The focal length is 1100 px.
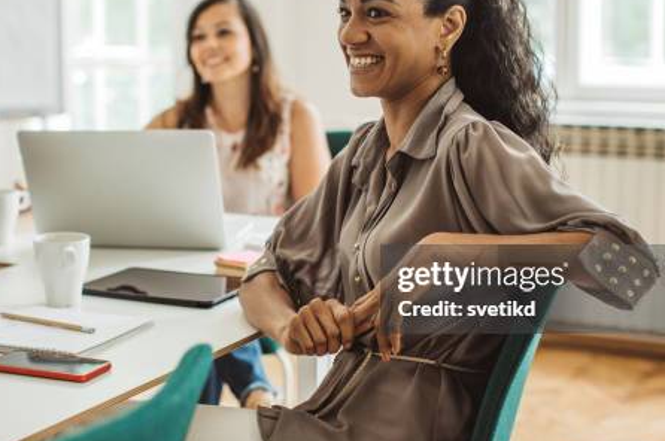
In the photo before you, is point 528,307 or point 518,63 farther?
point 518,63

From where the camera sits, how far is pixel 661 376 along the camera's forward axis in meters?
3.58

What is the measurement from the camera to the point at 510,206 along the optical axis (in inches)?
55.7

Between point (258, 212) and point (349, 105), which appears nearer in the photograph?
point (258, 212)

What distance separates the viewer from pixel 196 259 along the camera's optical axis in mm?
2068

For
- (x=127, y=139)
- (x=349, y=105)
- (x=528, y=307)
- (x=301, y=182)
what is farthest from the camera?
(x=349, y=105)

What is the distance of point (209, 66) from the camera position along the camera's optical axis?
9.47 ft

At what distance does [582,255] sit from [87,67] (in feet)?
12.9

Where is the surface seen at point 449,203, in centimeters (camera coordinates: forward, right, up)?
(150, 16, 2)

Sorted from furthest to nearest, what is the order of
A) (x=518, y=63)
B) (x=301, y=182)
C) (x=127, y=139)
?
(x=301, y=182)
(x=127, y=139)
(x=518, y=63)

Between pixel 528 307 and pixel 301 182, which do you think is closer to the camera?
pixel 528 307

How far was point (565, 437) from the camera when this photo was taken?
3076mm

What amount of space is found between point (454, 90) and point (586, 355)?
2405mm

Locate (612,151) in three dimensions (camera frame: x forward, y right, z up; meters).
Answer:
(3.67, 0.93, 0.23)

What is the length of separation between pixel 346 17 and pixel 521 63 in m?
0.27

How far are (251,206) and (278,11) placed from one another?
1461 mm

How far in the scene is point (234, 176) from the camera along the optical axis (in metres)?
2.84

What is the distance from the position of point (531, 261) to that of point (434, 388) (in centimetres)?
22

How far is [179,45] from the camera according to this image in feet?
14.3

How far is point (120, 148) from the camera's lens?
2.04 m

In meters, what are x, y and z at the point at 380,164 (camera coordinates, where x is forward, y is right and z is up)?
(1.66, 0.07, 0.08)

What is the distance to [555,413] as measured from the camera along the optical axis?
3255 mm

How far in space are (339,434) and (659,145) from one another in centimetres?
244
